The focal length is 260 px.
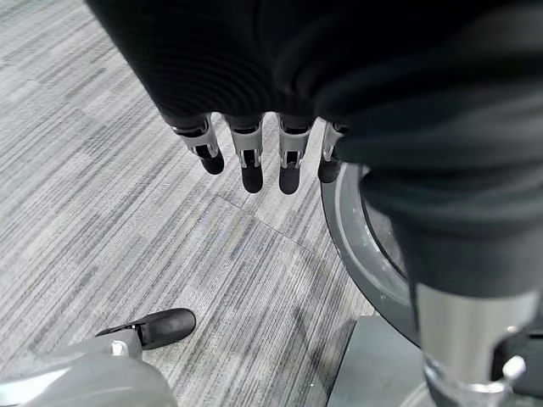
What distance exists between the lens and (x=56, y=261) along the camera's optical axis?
490 millimetres

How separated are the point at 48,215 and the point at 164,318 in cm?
29.8

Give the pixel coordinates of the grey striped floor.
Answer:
[127, 211]

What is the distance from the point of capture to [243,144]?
15.4 cm

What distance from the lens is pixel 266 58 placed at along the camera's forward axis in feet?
0.206

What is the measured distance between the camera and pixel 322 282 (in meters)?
0.647

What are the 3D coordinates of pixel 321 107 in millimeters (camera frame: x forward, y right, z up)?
(66, 11, 28)

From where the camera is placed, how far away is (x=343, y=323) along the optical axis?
630 millimetres

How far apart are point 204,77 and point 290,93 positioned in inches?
1.01

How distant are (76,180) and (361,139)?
2.127 feet

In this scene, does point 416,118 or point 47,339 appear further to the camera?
point 47,339

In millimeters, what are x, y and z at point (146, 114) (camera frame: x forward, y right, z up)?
(633, -315, 254)

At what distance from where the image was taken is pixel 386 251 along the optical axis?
36.7 cm

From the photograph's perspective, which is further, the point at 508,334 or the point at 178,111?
the point at 178,111

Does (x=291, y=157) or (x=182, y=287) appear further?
(x=182, y=287)

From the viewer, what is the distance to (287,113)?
94mm

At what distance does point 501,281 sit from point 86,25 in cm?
94.6

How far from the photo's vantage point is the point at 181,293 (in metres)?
0.540
